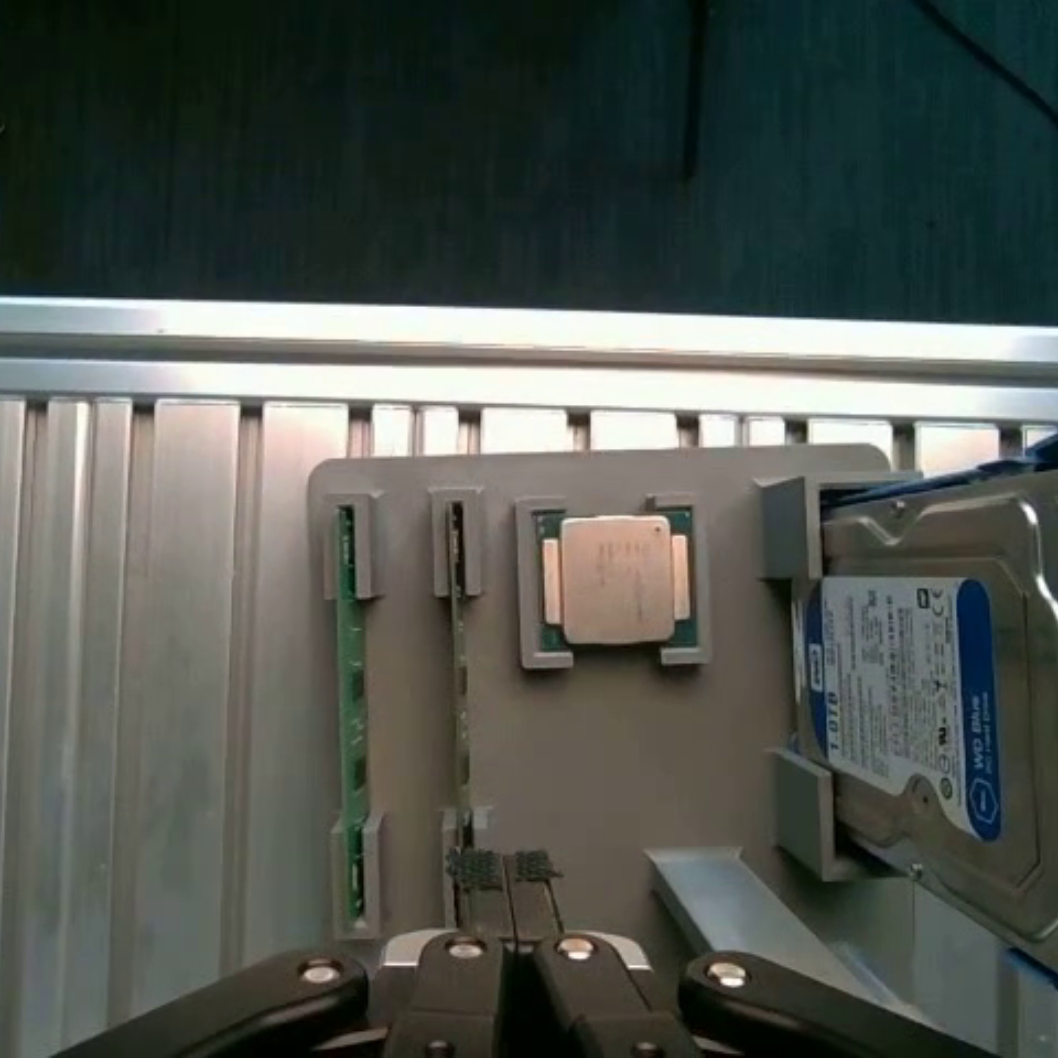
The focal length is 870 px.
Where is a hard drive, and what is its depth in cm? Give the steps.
Location: (984, 715)
Endpoints: (976, 484), (990, 926)
Size in pixels = √((990 − 976)² + (926 − 484)²) = 442 px
Physical size ≈ 9.9 cm
Distance from the camera = focal length × physical size / size in pixels = 870 × 9.9 / 442 = 19.5 cm
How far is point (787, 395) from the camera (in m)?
0.320
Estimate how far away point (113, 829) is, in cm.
30.9
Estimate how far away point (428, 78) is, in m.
1.202
